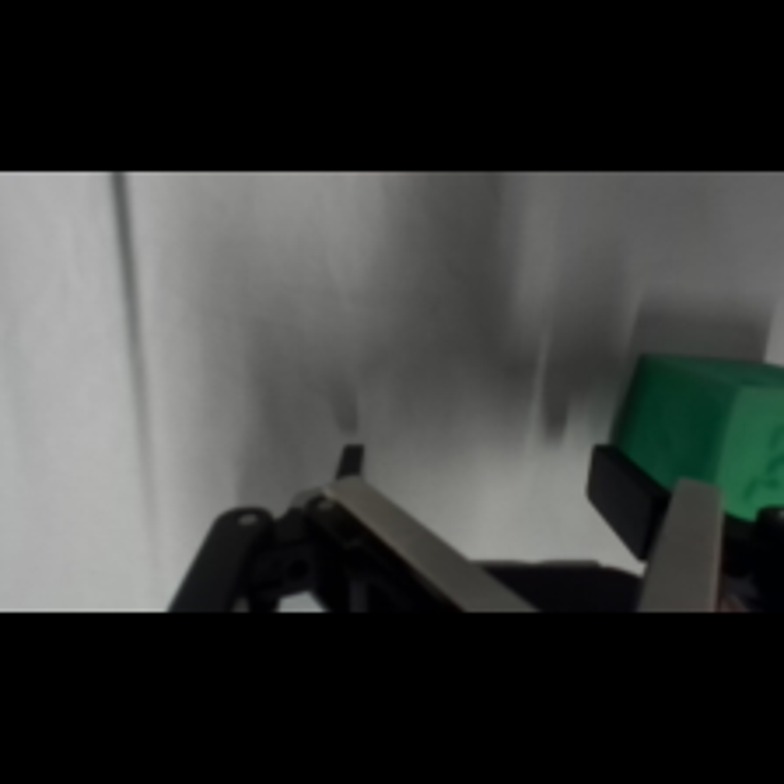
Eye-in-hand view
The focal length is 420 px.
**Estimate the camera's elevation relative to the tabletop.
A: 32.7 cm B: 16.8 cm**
B

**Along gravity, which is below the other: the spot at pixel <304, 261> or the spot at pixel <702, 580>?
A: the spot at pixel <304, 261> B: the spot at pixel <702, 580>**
A

